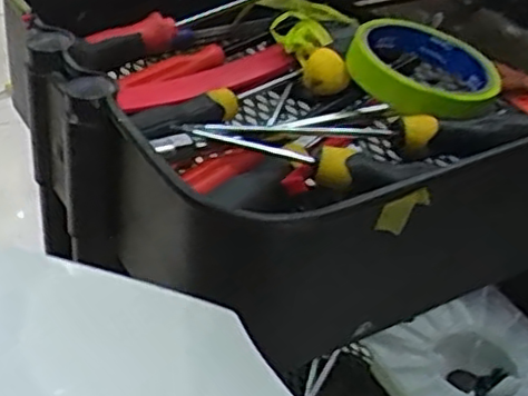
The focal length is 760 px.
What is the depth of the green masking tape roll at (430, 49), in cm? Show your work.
Edge pixels: (351, 39), (493, 101)
Actual size ~ 9.2 cm
Size in the image = sqrt((493 - 351)**2 + (101 - 39)**2) = 155 px
Distance = focal length * actual size / size in the image = 760 * 9.2 / 155 = 45.1 cm
